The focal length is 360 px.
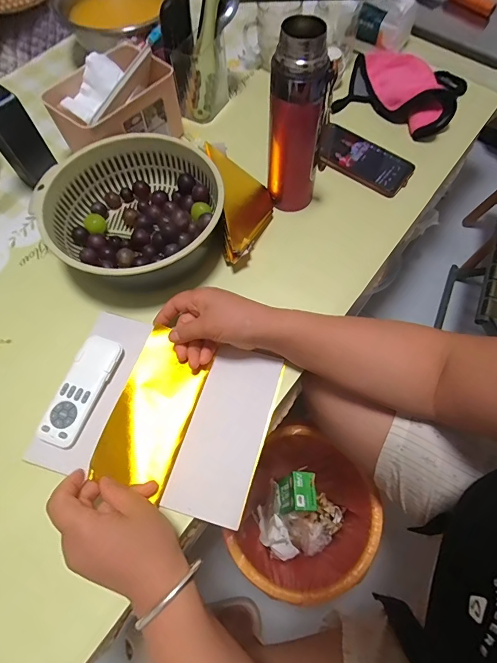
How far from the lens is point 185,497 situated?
0.375m

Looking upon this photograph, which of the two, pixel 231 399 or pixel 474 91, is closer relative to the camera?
pixel 231 399

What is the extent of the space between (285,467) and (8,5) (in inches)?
52.09

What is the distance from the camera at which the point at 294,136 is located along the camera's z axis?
435 millimetres

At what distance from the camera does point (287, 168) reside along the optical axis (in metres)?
0.482

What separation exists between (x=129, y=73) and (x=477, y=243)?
1.091 metres

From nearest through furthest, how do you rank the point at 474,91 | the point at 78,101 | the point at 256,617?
the point at 78,101
the point at 474,91
the point at 256,617

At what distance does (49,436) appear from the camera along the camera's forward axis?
1.305ft

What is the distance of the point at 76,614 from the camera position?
0.364m

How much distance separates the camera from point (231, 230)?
1.541 feet

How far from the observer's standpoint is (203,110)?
1.997 feet

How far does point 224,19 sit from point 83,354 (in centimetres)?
55.1

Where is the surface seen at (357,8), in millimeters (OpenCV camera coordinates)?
(186, -548, 613)

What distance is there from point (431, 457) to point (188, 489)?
0.921 feet

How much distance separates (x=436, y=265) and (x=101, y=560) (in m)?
1.189

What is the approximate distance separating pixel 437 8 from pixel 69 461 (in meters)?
1.070

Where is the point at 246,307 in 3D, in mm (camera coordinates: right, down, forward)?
(-2, -26, 394)

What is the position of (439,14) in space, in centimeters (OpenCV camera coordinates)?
(40.5, -67.0, 75.6)

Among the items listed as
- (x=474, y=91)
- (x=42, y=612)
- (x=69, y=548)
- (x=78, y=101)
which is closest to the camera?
(x=69, y=548)

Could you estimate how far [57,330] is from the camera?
0.473 metres

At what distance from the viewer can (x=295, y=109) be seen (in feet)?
1.310

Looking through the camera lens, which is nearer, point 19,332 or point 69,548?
point 69,548

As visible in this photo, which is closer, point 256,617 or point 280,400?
point 280,400
